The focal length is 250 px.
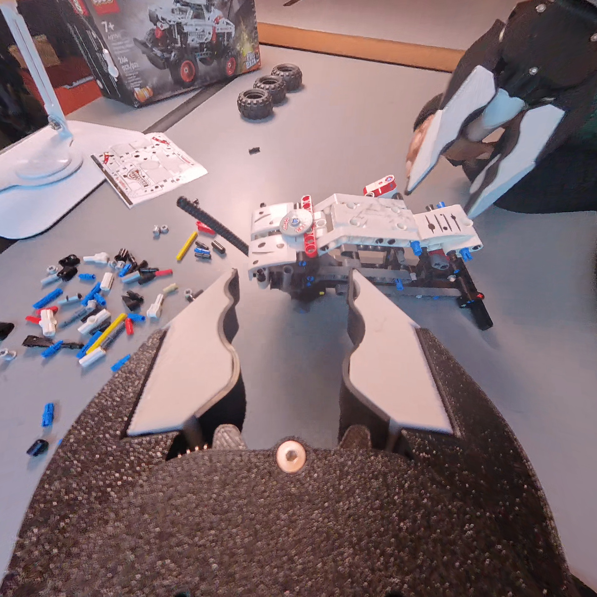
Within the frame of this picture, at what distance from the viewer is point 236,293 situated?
0.124 metres

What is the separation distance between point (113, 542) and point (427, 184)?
38.9cm

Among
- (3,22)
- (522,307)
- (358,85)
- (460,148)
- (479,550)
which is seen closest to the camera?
(479,550)

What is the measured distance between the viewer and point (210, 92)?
0.456m

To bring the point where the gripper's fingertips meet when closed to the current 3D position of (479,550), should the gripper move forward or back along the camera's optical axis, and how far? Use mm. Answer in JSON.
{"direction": "back", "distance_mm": 112}

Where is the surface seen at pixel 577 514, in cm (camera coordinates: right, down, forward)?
(17.1, 13.2, 15.3)

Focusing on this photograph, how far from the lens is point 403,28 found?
541 millimetres

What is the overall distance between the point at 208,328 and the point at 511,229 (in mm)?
341

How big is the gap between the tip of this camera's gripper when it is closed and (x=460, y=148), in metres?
0.247

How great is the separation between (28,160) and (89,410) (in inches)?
17.55

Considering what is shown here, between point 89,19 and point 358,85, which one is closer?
point 89,19

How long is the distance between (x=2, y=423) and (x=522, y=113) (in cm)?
44.5

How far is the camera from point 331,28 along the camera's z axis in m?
0.538

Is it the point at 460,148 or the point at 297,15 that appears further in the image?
the point at 297,15

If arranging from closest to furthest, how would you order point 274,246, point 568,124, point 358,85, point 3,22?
1. point 274,246
2. point 568,124
3. point 358,85
4. point 3,22

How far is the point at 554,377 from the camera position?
0.644 feet

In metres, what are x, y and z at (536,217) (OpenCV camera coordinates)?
(0.274, -0.093, 0.289)

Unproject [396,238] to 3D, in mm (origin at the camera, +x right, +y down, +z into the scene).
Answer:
(63, -38, 161)

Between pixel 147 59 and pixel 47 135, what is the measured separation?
189mm

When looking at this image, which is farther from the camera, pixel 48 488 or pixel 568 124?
pixel 568 124

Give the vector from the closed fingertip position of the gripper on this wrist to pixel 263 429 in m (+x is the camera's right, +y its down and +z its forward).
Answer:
(-0.025, 0.107, 0.025)

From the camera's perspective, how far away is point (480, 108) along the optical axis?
0.644 feet

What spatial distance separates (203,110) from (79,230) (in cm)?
29.2

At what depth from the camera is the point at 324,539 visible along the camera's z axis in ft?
0.136

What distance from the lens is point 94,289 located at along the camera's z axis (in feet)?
0.754

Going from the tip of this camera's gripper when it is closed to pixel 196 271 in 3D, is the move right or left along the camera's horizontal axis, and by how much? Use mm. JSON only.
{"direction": "left", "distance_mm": 101}

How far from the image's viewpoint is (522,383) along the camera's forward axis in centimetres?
19.3
